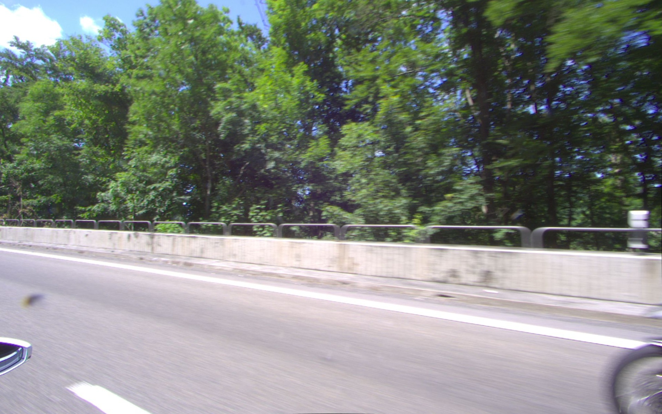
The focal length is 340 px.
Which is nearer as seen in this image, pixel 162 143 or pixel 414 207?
pixel 414 207

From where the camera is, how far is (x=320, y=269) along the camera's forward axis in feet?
27.0

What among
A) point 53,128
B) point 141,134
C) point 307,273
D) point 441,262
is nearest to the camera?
point 441,262

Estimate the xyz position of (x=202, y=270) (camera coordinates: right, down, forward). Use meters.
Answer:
(-3.51, 1.48, 9.20)

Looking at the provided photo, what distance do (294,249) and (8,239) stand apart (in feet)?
60.6

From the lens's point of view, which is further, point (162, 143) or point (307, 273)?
point (162, 143)

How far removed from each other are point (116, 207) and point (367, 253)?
22.0 metres

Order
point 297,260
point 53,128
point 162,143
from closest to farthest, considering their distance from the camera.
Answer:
point 297,260 → point 162,143 → point 53,128

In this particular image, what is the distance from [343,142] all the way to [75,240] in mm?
13940

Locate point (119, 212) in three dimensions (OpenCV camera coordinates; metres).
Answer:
(-14.64, -0.06, 23.42)

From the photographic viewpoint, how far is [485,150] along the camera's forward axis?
45.0 ft

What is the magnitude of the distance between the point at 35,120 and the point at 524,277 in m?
28.6

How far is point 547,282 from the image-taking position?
18.9ft

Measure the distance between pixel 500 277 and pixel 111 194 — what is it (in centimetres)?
2554

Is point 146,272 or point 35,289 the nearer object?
point 35,289

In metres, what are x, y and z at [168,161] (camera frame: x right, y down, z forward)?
(-10.09, -3.08, 20.96)

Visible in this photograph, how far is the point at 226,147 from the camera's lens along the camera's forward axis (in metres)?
22.4

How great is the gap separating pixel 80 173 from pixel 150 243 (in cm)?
1722

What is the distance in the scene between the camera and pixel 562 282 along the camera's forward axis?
5657mm

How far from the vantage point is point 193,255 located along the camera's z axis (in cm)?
1090

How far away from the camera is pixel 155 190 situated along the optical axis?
23448mm

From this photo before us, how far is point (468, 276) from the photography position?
6.40 metres

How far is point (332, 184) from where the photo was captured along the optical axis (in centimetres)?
1640
